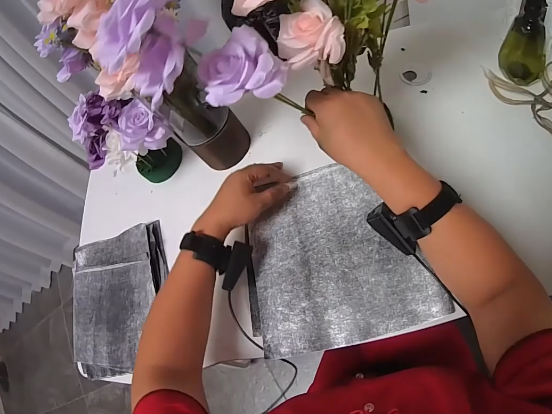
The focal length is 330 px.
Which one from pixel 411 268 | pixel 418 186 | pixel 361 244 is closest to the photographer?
pixel 418 186

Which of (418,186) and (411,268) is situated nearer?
(418,186)

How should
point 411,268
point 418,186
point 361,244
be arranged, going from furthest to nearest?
point 361,244 → point 411,268 → point 418,186

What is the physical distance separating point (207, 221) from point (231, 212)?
36mm

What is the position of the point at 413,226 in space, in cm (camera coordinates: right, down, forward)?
(14.7, 2.3, 33.1)

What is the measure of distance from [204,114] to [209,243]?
8.49 inches

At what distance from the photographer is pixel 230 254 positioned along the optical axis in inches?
17.92

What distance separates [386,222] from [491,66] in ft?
1.272

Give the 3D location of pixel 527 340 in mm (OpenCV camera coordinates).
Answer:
(216, 126, 210)

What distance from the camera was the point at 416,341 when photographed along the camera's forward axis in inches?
17.80

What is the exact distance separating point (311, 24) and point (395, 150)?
15.7 centimetres

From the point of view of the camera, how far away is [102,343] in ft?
1.796

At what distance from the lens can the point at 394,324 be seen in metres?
0.388

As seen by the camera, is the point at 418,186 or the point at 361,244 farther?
the point at 361,244

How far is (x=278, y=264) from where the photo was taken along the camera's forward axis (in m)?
0.476

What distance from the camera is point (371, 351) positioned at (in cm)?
49.8

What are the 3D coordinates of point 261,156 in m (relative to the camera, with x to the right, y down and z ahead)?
(-0.026, -0.090, 0.579)

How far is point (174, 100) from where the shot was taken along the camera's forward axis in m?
0.452

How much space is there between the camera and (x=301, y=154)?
1.855 feet

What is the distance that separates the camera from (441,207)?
1.017 feet

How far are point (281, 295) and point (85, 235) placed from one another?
53.1 cm

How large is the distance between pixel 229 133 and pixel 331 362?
1.448ft
